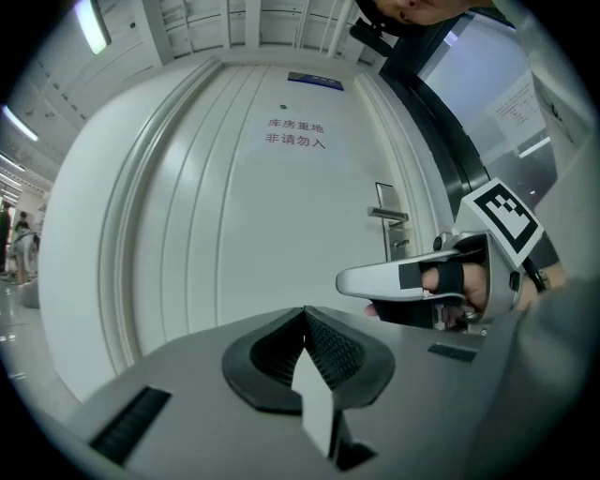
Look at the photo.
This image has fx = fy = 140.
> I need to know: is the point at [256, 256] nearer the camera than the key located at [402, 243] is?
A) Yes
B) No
A)
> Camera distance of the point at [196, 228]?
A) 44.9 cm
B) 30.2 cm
B)
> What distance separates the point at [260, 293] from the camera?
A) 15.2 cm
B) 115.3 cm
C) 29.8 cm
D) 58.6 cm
C)
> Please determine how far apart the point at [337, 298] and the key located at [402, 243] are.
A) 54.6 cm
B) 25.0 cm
B)
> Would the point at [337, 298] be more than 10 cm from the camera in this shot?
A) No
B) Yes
B)
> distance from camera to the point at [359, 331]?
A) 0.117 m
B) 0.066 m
B)
